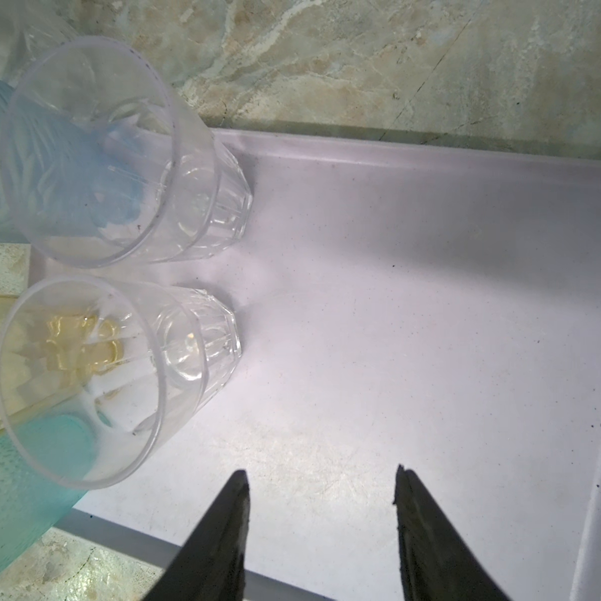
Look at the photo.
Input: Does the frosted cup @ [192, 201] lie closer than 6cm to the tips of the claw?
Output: no
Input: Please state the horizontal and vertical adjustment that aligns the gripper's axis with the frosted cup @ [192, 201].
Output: 5.2cm left and 5.7cm up
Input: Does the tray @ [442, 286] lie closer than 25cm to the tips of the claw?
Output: yes
